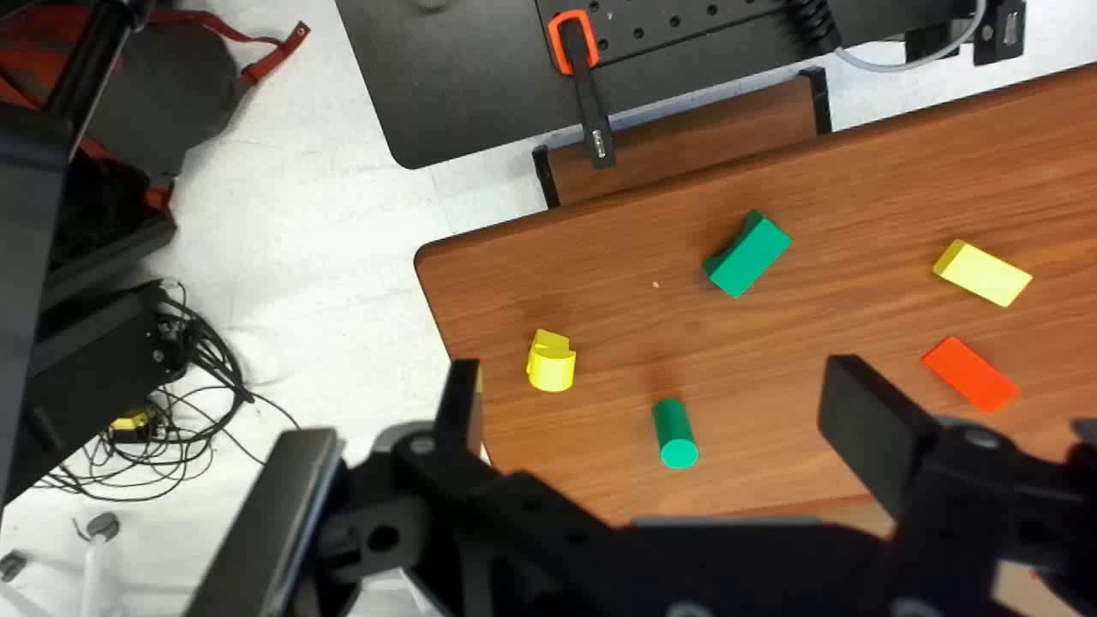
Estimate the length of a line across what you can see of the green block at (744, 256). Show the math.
Physical span ≈ 6.3 cm
Edge pixels: (718, 286), (773, 224)
Span in the image = √((773 − 718)² + (286 − 224)²) = 83 px
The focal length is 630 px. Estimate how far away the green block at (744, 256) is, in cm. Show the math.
Distance = focal length × physical span ÷ span in the image = 630 × 6.3 ÷ 83 = 47.8 cm
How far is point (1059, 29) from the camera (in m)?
1.03
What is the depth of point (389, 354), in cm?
154.5
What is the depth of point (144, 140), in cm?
117.2
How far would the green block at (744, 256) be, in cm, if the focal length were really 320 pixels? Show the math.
Distance = focal length × physical span ÷ span in the image = 320 × 6.3 ÷ 83 = 24.3 cm
